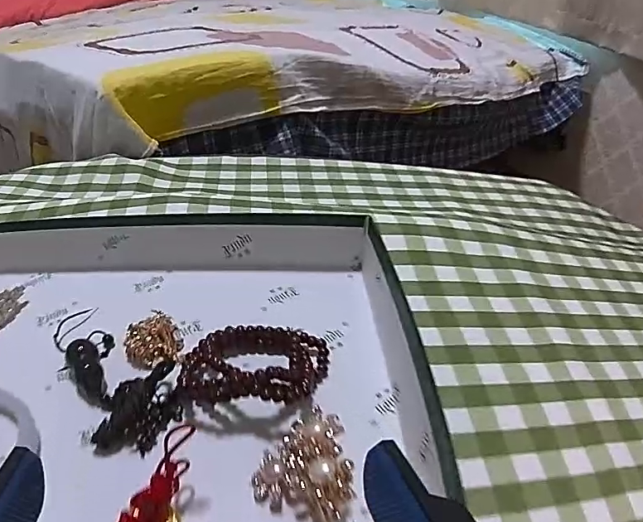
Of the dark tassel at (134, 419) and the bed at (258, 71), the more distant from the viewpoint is the bed.
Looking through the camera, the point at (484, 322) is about 0.28 m away.
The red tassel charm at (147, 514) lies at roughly 0.15 m from the camera.
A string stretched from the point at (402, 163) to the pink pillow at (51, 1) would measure 1.67 m.
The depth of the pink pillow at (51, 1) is 1.65 m.
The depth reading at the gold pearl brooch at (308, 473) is 0.17 m.
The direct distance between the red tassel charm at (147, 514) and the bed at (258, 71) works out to 0.54 m.
